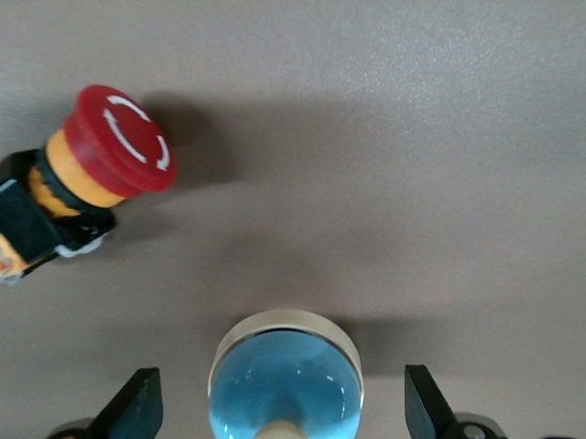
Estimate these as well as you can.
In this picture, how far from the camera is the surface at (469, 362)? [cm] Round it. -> I'd say 17 cm.
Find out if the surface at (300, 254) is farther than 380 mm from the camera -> nope
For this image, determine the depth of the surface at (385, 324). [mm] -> It's 171 mm away.
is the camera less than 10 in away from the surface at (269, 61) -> yep
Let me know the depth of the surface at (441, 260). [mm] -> Maybe 162 mm.
